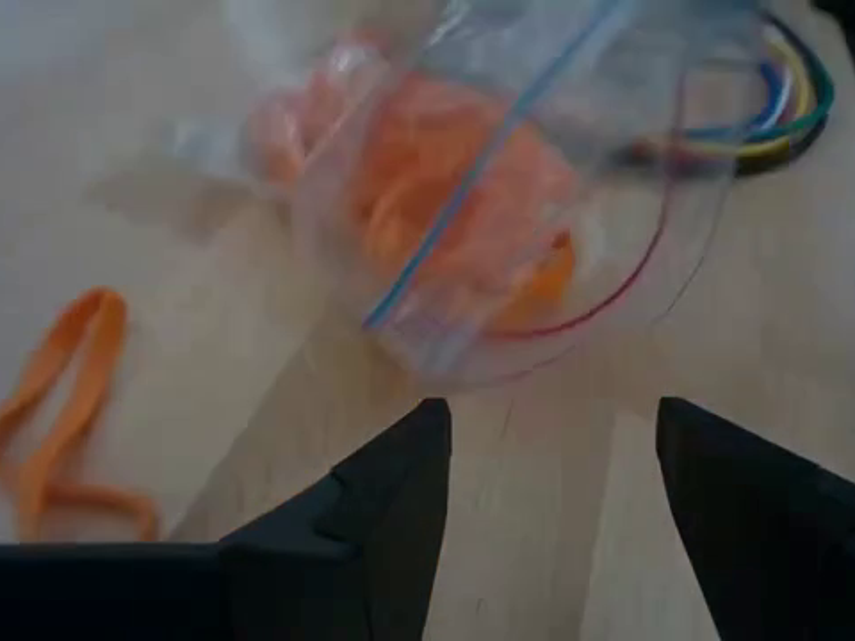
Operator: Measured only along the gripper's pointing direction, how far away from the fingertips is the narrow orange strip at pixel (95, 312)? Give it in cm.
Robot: 4.2
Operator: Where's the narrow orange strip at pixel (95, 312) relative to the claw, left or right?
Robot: left
